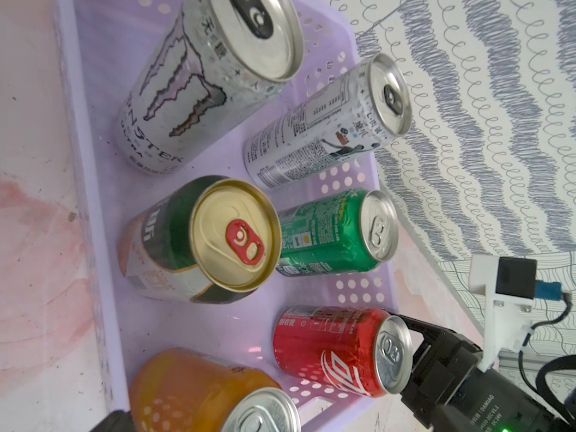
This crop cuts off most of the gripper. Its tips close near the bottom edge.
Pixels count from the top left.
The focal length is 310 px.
For the fingers to line up with the orange can @ (215, 416), the hand should shift 3.3 centimetres left.
For the arm to point straight at the gold-topped can @ (200, 247), its up/down shift in the gripper's own frame is 2.3 centimetres up.
To line the gripper up with the slim silver can @ (225, 60), it should move 2.4 centimetres left and 9.6 centimetres up.
The arm brings its fingertips to the basket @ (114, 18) by translating the gripper 13.1 centimetres left, 13.0 centimetres up and 23.1 centimetres forward.
The off-center distance of the dark green-white can @ (342, 229) from the gripper centerline is 4.6 centimetres right.
For the fingers to line up with the gold-topped can @ (200, 247), the hand should shift 3.9 centimetres left.
